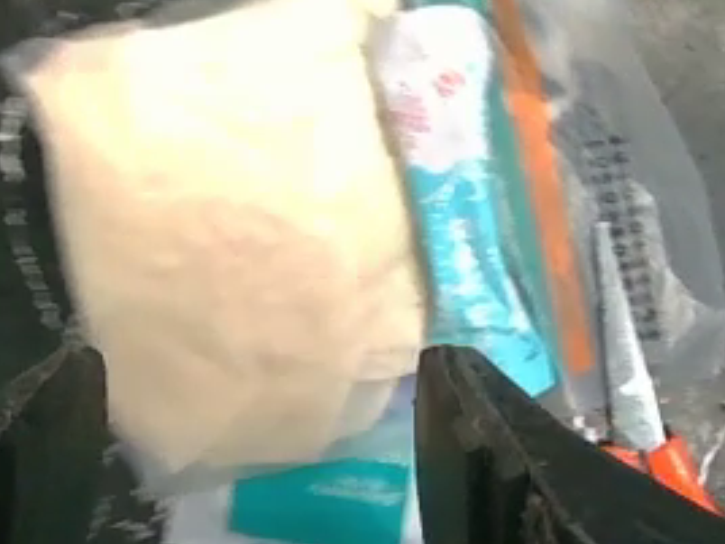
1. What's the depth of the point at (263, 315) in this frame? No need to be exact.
about 0.20 metres
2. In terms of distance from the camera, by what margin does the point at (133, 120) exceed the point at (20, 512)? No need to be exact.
about 0.09 metres
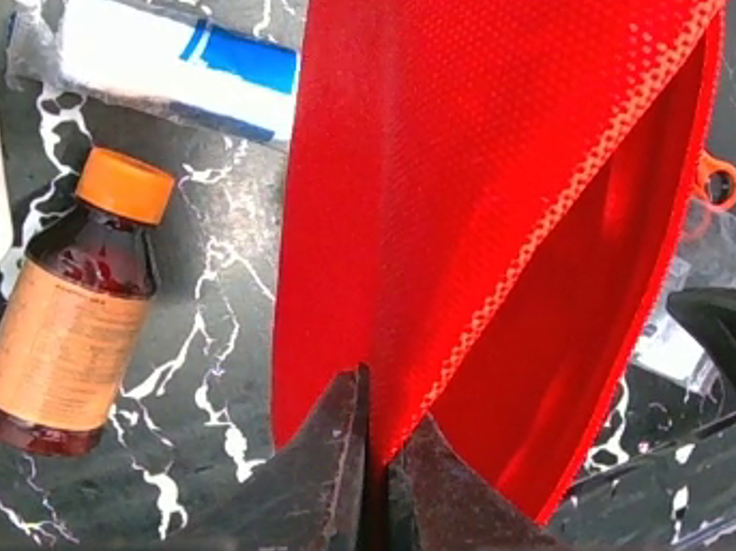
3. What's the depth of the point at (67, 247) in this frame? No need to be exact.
about 0.27 metres
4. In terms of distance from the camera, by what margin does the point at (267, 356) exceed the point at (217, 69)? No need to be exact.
about 0.07 metres
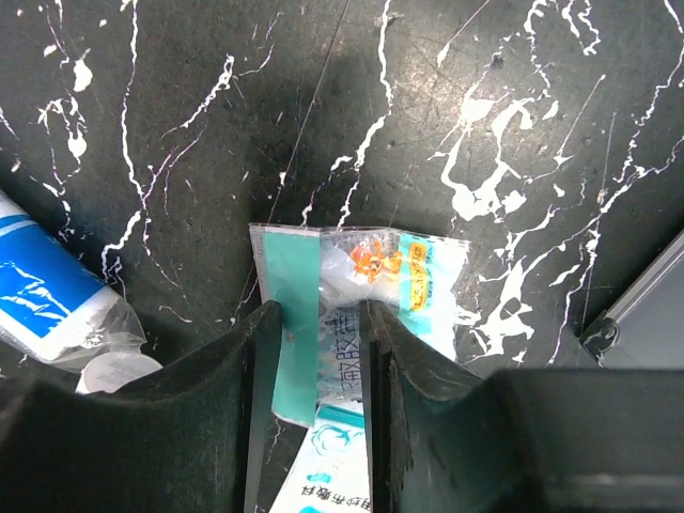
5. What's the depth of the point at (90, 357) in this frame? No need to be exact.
about 0.14 metres
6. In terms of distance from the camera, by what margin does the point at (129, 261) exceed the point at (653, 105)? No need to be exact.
about 0.02 metres
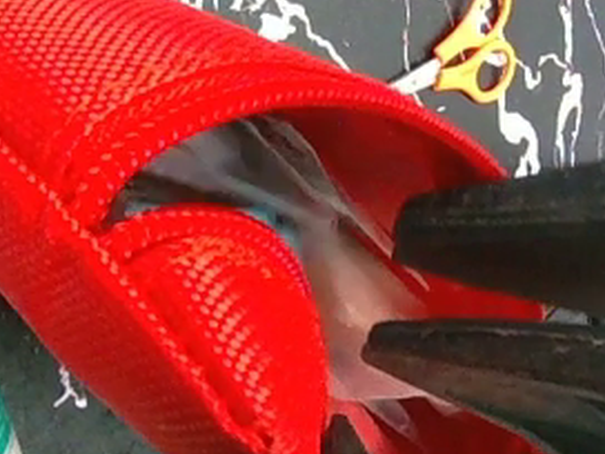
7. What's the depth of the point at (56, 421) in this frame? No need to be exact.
about 0.23 metres
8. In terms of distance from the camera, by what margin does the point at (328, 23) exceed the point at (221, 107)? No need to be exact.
about 0.18 metres
